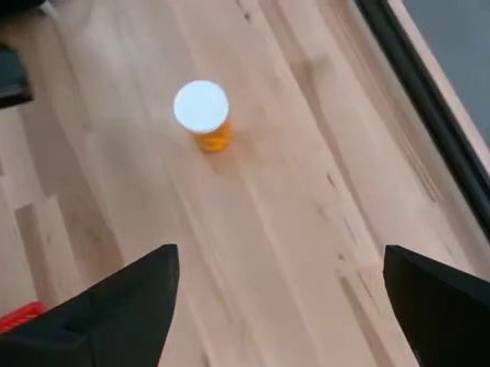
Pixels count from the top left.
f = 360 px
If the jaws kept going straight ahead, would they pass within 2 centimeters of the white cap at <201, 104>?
nope
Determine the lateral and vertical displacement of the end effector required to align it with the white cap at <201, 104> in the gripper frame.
5.3 centimeters left, 2.5 centimeters up
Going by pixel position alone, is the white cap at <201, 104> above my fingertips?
yep
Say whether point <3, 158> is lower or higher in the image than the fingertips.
higher
